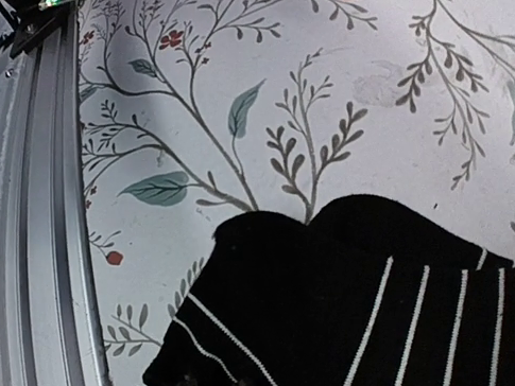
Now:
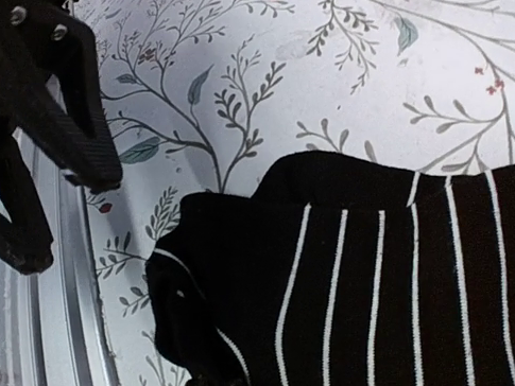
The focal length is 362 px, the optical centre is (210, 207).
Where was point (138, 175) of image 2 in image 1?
[159, 226]
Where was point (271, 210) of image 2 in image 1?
moved
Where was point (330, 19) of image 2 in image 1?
[427, 56]
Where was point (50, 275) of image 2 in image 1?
[45, 323]
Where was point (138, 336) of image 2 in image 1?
out of view
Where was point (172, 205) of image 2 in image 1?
hidden
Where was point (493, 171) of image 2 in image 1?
out of view
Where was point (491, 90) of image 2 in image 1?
out of view
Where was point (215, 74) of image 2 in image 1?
[267, 97]
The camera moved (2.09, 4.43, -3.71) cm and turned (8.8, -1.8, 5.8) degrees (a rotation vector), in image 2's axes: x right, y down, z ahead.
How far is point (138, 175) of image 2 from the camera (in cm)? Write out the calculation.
Match in image 1: (159, 226)
Lens distortion: small
Without the rotation = (159, 226) rotated by (-8.8, 1.8, -5.8) degrees = (175, 287)
Parallax in y = 287 - 175 = 112 px
Pixels from centre = 287 - 207 = 80 px
Depth = (focal length * move down - pixels from centre * move ahead) / parallax = (362 * 4.43 - 80 * (-3.71)) / 112 = (1603.66 - (-296.8)) / 112 = 1900.46 / 112 = 17.0 cm
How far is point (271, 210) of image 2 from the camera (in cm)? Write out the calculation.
Match in image 1: it moved, so can't triangulate
Estimated depth ≈ 11.0 cm
